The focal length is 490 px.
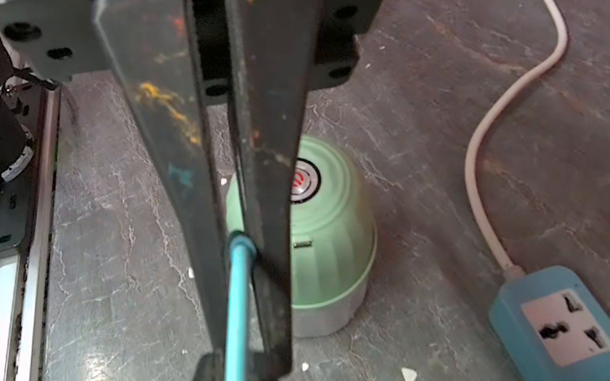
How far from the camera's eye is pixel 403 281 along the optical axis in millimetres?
364

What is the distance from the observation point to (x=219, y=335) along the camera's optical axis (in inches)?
4.10

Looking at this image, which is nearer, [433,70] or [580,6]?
[433,70]

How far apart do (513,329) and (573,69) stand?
0.841 feet

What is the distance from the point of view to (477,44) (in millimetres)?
489

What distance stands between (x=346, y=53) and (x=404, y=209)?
0.846ft

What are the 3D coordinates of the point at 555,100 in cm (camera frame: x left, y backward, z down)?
(-21.0, -44.5, -7.6)

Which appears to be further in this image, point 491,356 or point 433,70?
point 433,70

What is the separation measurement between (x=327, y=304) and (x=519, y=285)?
0.12m

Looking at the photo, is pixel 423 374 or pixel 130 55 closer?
pixel 130 55

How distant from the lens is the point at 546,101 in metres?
0.45

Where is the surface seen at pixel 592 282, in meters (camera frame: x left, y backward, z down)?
(-0.182, -0.359, 0.051)

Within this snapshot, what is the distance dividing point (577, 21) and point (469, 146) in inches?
7.82

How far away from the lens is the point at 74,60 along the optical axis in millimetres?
125

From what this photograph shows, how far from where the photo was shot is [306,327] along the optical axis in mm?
325

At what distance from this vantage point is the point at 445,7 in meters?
0.52

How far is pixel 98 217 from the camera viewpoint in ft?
1.32

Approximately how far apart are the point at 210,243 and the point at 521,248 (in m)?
0.32

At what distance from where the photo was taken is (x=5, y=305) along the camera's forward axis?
363mm

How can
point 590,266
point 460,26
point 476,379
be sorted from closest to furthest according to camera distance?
point 476,379
point 590,266
point 460,26

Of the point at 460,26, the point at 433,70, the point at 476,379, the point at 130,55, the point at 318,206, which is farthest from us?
the point at 460,26

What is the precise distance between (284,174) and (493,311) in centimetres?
27.4

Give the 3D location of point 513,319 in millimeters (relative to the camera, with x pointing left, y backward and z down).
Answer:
(-117, -317, 66)
